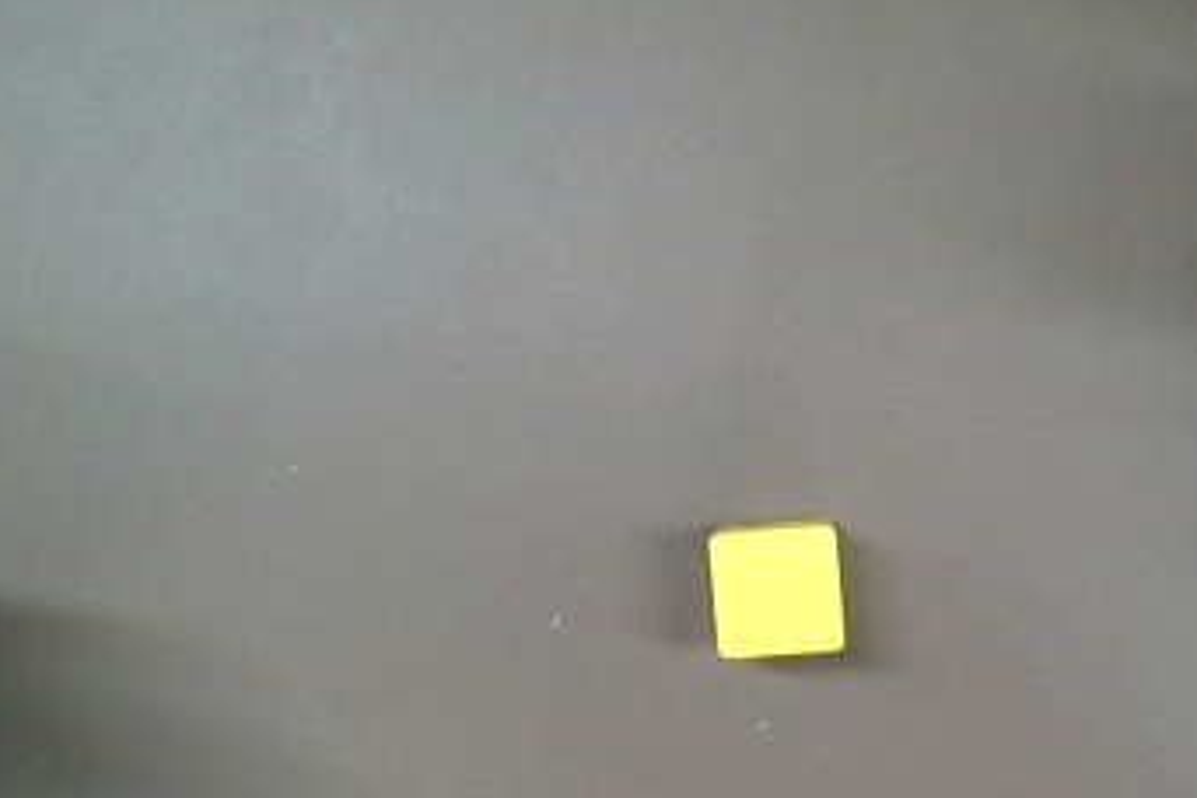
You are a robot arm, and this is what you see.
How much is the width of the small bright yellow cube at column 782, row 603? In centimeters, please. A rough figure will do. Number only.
5
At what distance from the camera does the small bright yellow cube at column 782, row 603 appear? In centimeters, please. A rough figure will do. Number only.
53
